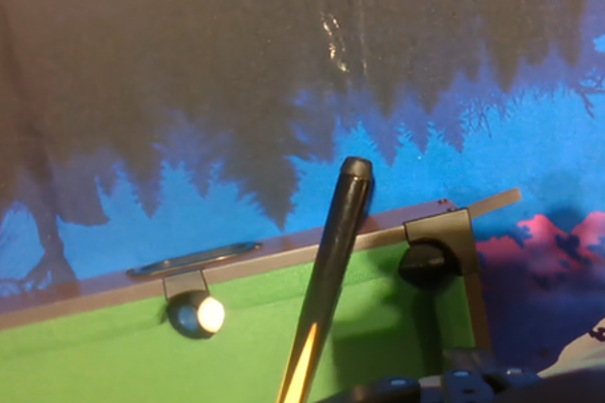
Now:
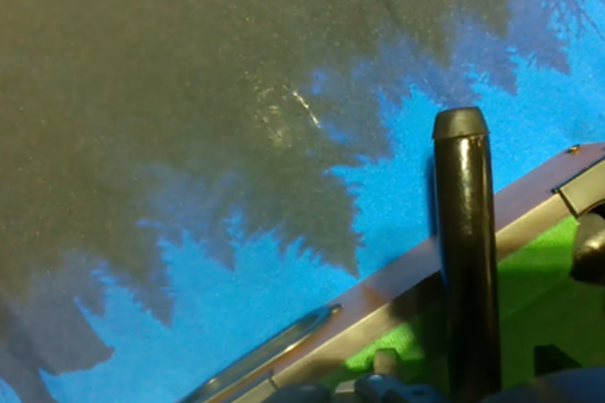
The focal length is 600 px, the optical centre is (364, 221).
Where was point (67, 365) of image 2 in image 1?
[76, 218]
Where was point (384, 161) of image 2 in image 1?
[326, 164]
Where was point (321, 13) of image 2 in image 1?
[318, 55]
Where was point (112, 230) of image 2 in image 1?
[135, 144]
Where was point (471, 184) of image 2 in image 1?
[350, 203]
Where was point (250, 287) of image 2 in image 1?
[211, 212]
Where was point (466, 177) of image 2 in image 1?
[348, 199]
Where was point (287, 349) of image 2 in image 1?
[218, 258]
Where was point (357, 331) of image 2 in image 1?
[261, 262]
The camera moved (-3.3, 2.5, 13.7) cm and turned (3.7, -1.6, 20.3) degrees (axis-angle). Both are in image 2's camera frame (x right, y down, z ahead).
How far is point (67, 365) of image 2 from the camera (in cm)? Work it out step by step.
Same point in image 1: (76, 218)
Lens distortion: small
Corrected for the turn = (76, 218) rotated by (-3.7, 1.6, -20.3) degrees = (118, 353)
Parallax in x = 118 − 67 = 51 px
Pixels from centre = 118 − 364 = -246 px
Depth = (focal length × move right − pixels from centre × move ahead) ÷ parallax = (600 × (-3.3) − (-246) × 13.7) ÷ 51 = (-1980 − (-3370.2)) ÷ 51 = 1390.2 ÷ 51 = 27.3 cm
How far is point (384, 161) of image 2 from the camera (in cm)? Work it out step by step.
Same point in image 1: (326, 164)
Lens distortion: small
Corrected for the turn = (326, 164) rotated by (-3.7, 1.6, -20.3) degrees = (332, 216)
Parallax in y = 216 − 161 = 55 px
Pixels from centre = 216 − 221 = -5 px
Depth = (focal length × move down − pixels from centre × move ahead) ÷ parallax = (600 × 2.5 − (-5) × 13.7) ÷ 55 = (1500 − (-68.5)) ÷ 55 = 1568.5 ÷ 55 = 28.5 cm
